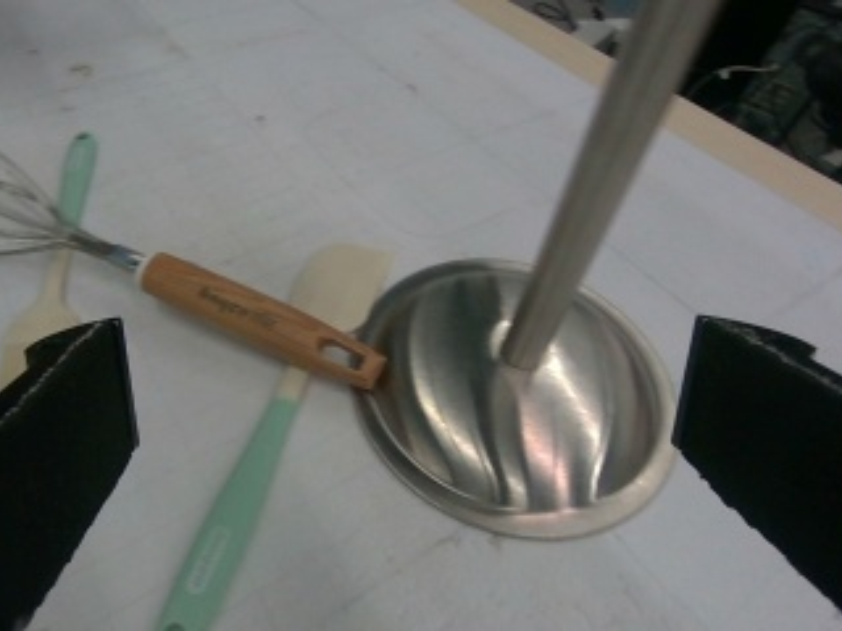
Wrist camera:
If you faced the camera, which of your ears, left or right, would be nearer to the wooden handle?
right

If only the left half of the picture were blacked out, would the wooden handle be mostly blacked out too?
yes

